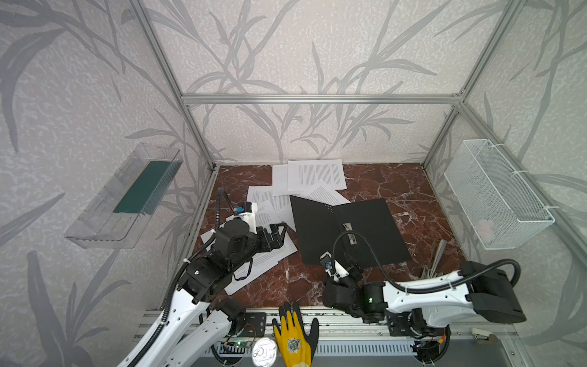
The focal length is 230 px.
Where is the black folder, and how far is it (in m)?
(365, 230), 0.996 m
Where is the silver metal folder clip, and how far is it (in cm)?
(347, 225), 99.5 cm
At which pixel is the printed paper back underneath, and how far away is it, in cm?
(280, 173), 118.9 cm
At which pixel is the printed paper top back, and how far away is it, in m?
(302, 174), 1.191 m
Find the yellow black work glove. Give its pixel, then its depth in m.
(289, 322), 0.738 m
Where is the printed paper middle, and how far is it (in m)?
(256, 195), 1.105 m
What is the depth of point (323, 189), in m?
1.123
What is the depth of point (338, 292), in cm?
57.6
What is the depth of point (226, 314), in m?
0.643
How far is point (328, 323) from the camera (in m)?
0.771
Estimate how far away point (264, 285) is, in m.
0.841
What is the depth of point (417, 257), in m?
0.915
